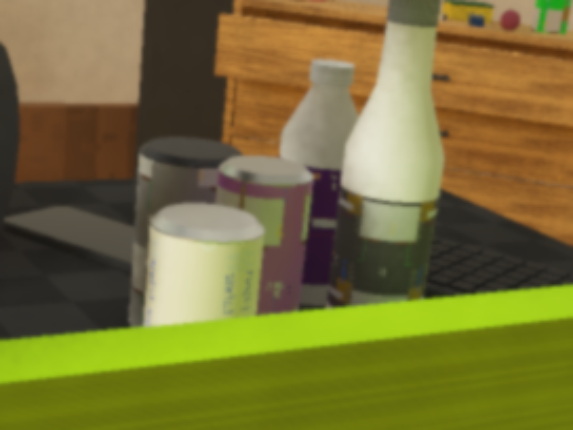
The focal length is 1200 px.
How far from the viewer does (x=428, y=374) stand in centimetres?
27.4

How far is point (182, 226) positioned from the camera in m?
0.54

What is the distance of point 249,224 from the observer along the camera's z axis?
0.56 metres

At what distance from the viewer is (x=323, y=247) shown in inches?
33.57

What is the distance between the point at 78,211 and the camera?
3.295ft

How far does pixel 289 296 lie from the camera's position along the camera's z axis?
0.68 metres

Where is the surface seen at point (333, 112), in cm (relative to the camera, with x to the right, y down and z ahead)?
(3.3, -7.0, 83.8)

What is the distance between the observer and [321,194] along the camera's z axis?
0.84 m

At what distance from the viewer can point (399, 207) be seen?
709 millimetres

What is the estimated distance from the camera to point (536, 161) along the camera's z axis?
8.379 feet
